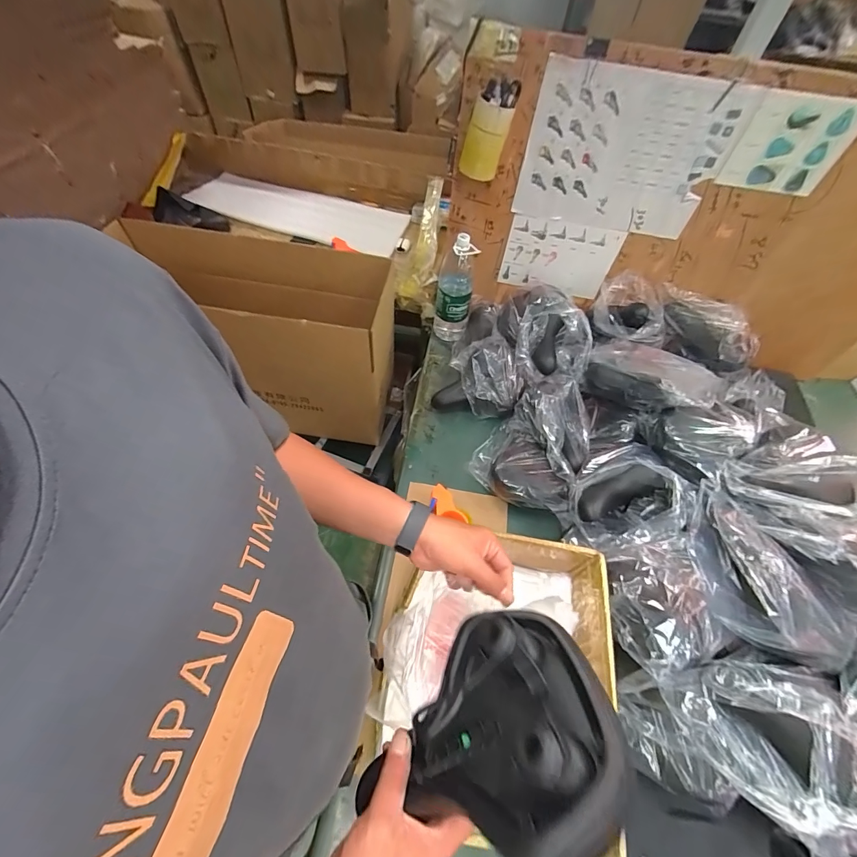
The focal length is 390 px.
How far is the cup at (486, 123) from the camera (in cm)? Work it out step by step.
Opposite edges: (503, 77), (474, 180)
Actual size: about 23.1 cm
Size in the image = sqrt((503 - 474)^2 + (180 - 77)^2) = 107 px
Depth = focal length * actual size / size in the image = 390 * 23.1 / 107 = 84.2 cm
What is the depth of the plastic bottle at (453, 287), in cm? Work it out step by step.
Opposite edges: (464, 233), (445, 341)
Actual size: about 32.3 cm
Size in the image = sqrt((464 - 445)^2 + (341 - 233)^2) = 110 px
Depth = focal length * actual size / size in the image = 390 * 32.3 / 110 = 114.5 cm
